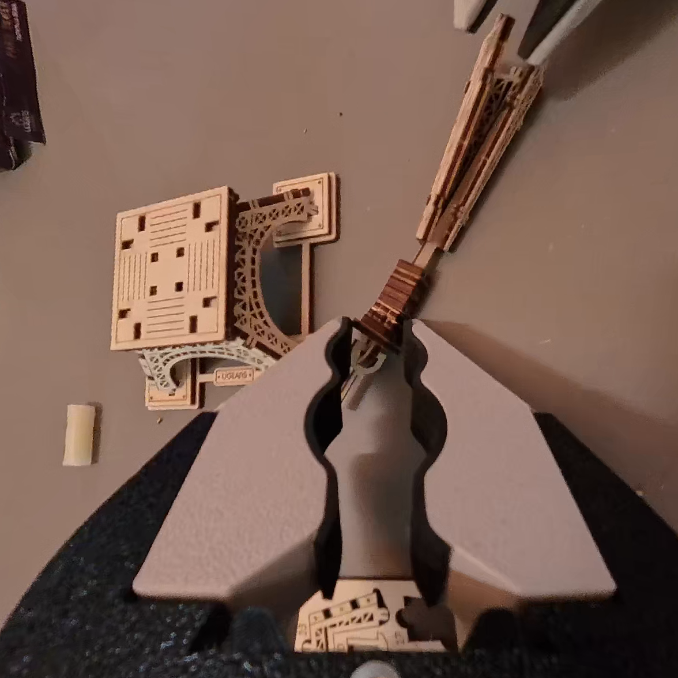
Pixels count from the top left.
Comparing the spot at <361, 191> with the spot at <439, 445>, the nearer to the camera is the spot at <439, 445>.
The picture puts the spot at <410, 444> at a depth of 0.148 m.
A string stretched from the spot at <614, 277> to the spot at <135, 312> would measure 0.148 m.
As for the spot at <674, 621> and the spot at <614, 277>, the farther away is the spot at <614, 277>.
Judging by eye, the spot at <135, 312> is 0.158 m from the camera.
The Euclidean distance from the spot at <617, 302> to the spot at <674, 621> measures 0.096 m.
